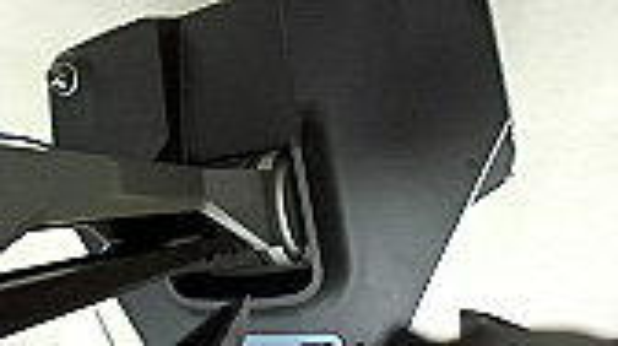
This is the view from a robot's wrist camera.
At what distance from the camera does the point at (590,86) appear?
Options: 551 millimeters | 1117 millimeters
Answer:
551 millimeters
Depth reading at the point at (568,248)?
Options: 575 millimeters | 332 millimeters
Answer:
575 millimeters
Next, the distance between the point at (568,248) and the point at (274,189).
Options: 557 millimeters | 376 millimeters
Answer:
557 millimeters
